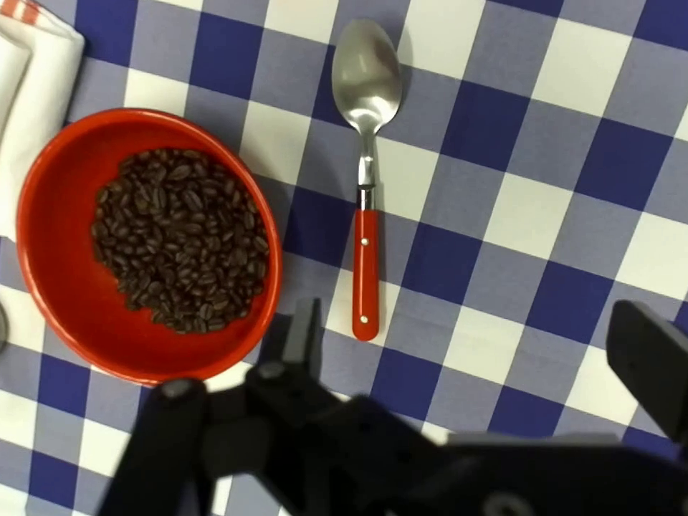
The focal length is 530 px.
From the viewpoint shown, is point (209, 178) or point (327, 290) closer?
point (209, 178)

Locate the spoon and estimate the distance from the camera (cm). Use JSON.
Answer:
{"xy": [365, 266], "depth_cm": 32.2}

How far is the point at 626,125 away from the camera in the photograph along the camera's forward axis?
0.29m

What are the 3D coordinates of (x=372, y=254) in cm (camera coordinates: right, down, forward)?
(1.7, -0.2, 32.1)

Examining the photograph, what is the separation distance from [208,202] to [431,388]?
18.6 cm

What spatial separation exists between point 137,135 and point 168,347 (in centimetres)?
13.2

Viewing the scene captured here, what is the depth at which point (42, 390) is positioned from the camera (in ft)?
1.33

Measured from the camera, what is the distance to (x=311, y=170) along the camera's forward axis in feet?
1.07

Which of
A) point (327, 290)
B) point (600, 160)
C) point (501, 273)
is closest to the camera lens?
point (600, 160)

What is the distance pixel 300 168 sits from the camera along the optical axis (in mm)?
328

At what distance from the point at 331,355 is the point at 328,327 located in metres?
0.02

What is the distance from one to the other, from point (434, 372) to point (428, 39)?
20.5cm

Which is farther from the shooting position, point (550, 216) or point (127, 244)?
point (127, 244)

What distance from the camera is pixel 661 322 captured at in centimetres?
13.6

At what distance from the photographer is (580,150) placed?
11.62 inches

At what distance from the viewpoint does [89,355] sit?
32.4 cm

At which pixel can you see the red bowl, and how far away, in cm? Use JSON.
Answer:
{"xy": [59, 251], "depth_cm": 33.5}

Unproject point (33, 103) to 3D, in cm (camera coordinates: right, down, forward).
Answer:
(-19.1, -9.5, 33.2)

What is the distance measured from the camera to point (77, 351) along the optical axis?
1.066 feet
